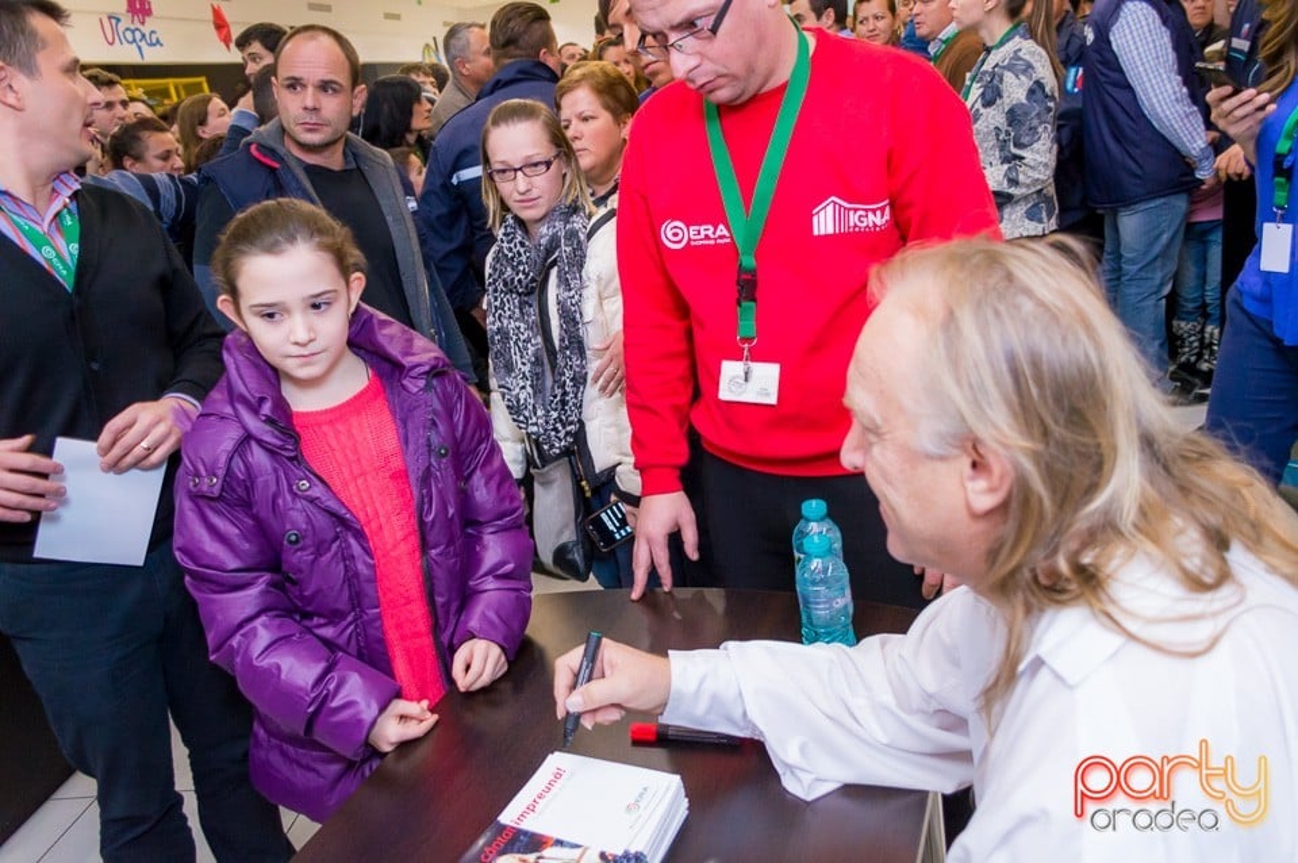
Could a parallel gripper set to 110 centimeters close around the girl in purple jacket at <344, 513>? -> Yep.
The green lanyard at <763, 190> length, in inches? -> 18.5 inches.
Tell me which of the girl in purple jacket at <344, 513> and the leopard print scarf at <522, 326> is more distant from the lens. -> The leopard print scarf.
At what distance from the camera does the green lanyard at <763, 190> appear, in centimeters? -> 177.2 centimeters.
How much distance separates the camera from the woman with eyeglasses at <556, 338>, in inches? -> 98.9 inches.
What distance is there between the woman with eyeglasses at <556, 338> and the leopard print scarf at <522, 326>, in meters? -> 0.071 meters.
